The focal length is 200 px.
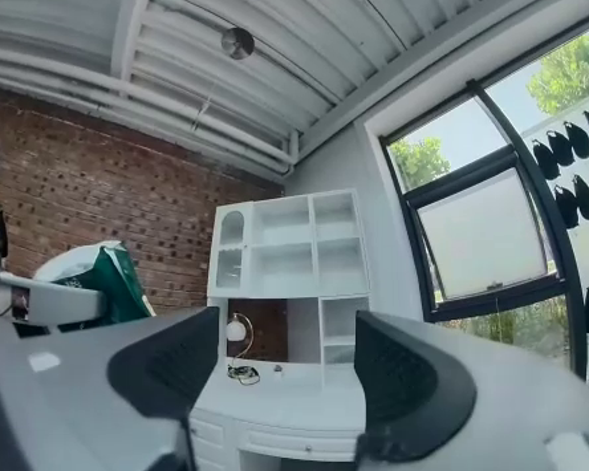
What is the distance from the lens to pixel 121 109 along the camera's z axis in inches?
42.58

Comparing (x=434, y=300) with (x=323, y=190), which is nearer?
(x=434, y=300)

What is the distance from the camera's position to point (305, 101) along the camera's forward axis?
1.587 meters

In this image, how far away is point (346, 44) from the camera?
42.64 inches

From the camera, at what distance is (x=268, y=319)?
1690mm

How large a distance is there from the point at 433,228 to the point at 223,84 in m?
2.060

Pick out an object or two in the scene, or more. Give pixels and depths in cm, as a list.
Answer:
- pack (109, 277): 14.4 cm

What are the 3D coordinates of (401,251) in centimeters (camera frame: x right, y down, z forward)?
(65.2, 10.6, 115.3)

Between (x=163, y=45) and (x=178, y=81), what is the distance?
1.088 ft

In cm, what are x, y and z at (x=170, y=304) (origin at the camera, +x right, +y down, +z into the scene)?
(-85.2, 49.8, 122.9)

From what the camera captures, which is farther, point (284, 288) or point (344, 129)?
point (344, 129)

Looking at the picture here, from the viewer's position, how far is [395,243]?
1.172 meters

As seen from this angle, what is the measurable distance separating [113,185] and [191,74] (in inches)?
43.25

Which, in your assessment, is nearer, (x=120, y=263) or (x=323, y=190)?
(x=120, y=263)

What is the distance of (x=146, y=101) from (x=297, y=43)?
1.266 m

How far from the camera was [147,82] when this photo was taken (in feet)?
3.888

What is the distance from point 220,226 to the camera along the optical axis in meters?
1.333

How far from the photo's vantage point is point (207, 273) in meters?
1.463
